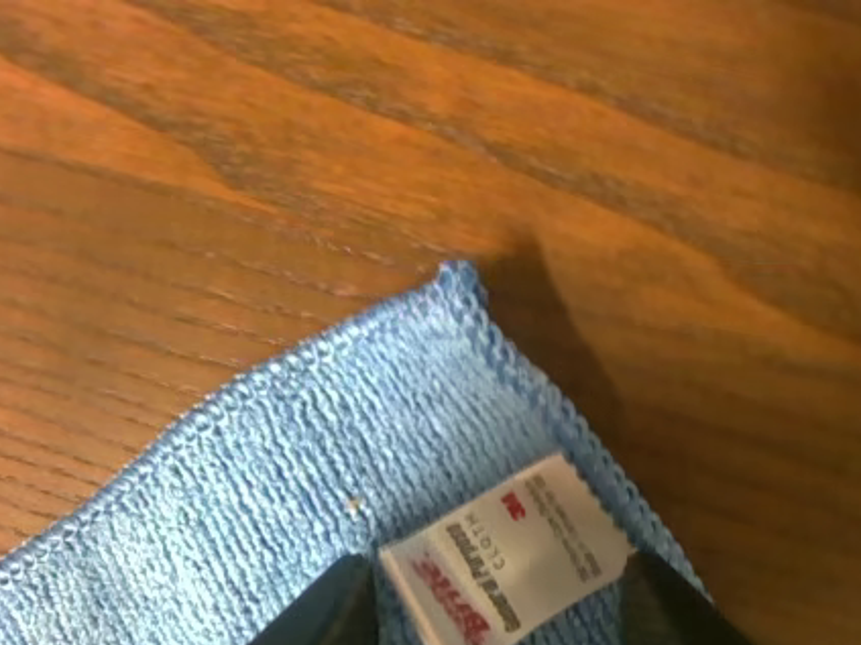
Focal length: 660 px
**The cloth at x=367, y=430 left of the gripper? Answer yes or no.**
yes

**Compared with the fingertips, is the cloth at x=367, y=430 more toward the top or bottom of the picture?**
top

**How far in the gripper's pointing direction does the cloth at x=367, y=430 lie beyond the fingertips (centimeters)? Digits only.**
0.9

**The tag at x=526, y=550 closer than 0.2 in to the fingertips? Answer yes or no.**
no

